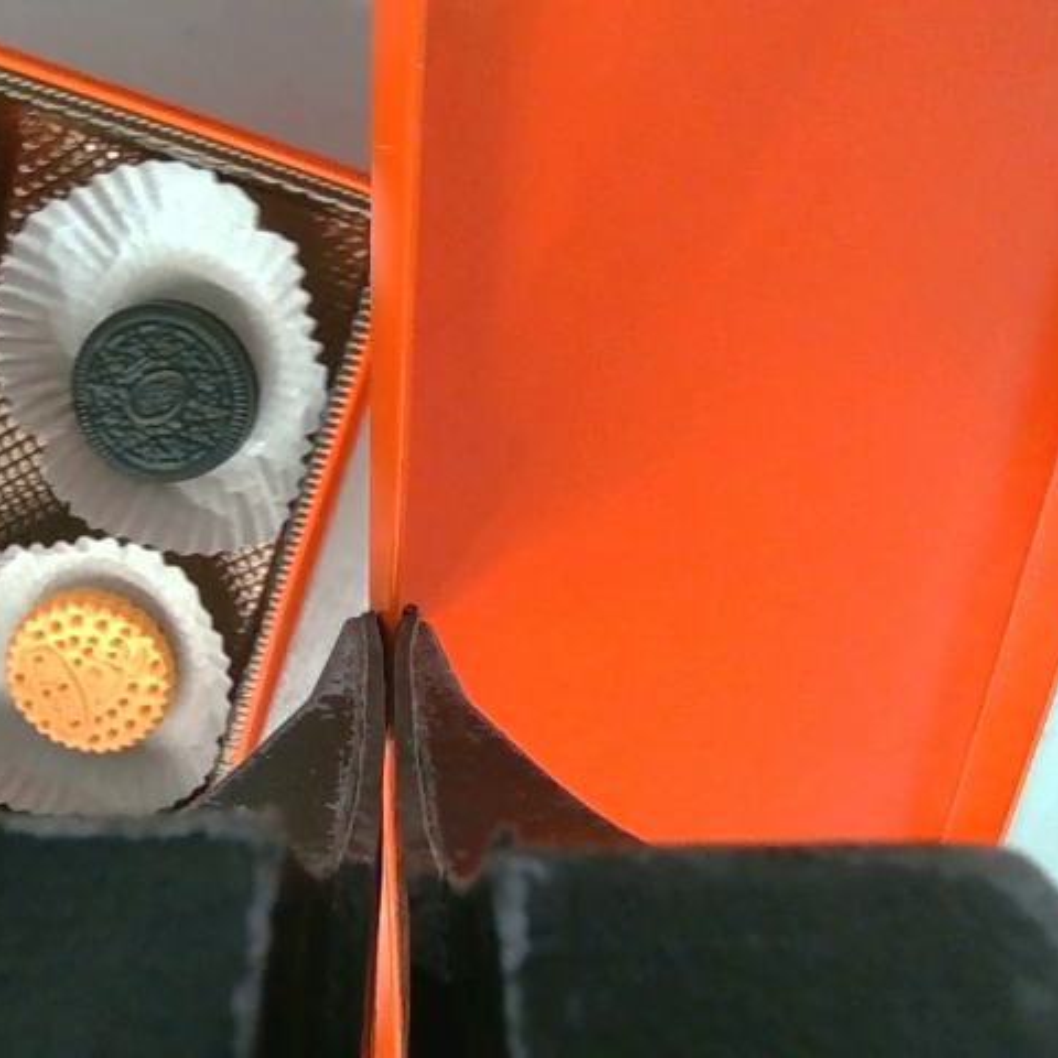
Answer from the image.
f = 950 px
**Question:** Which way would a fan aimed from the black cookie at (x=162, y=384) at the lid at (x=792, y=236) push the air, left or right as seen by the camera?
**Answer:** right

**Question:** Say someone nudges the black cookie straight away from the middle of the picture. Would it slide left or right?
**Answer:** left

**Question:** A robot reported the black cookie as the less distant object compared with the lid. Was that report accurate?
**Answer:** no

